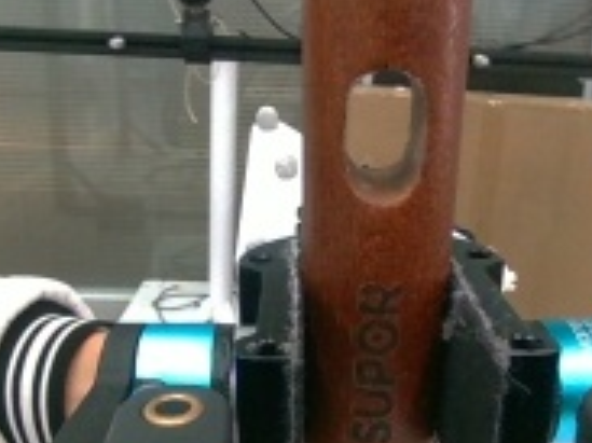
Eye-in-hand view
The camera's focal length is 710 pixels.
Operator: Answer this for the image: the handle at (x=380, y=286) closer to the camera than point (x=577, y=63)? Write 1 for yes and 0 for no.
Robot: 1
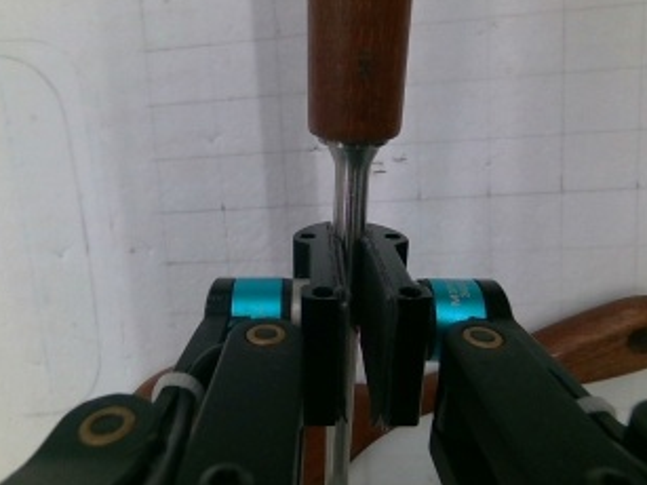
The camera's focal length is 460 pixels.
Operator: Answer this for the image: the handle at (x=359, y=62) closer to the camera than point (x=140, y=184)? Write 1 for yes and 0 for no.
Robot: 1
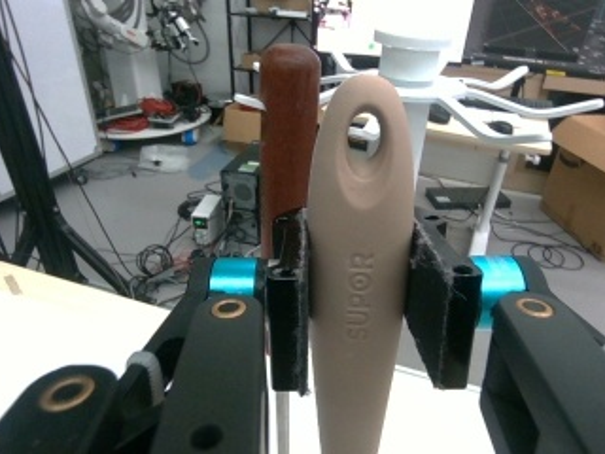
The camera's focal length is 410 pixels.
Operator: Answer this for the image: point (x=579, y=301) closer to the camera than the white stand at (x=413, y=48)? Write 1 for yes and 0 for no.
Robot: 0
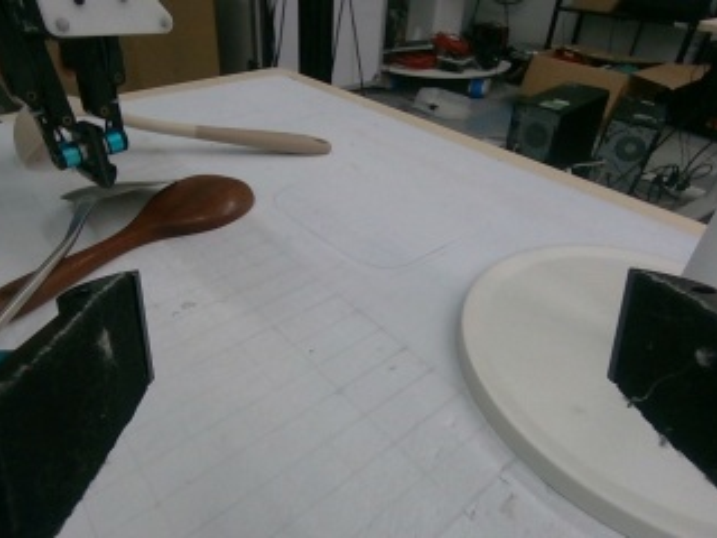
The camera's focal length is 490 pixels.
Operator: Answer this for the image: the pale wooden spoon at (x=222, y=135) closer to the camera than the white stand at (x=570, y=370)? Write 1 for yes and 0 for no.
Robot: 0
